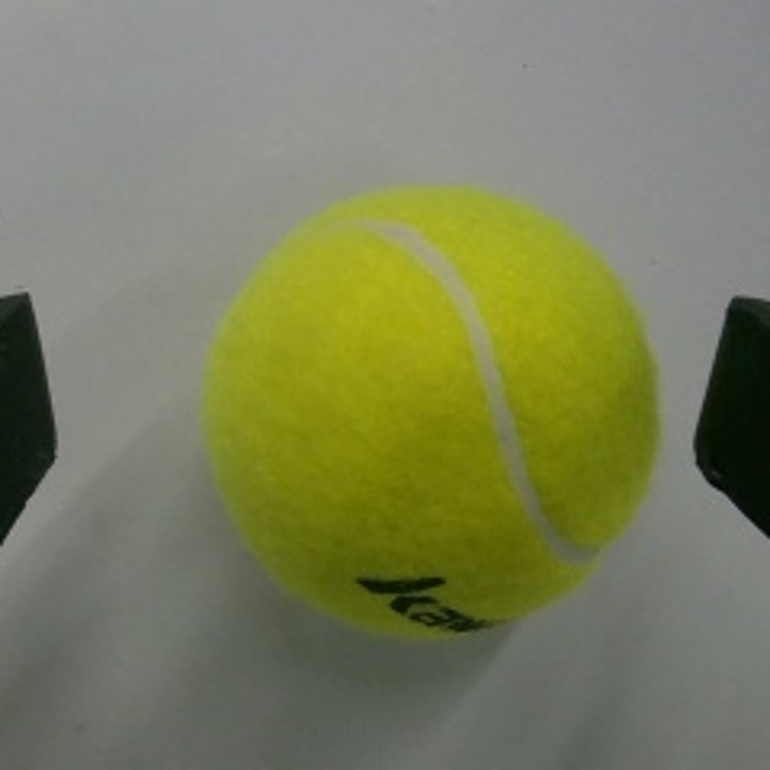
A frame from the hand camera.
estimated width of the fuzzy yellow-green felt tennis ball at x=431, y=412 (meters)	0.057
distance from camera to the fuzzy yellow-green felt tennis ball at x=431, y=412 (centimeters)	7.5
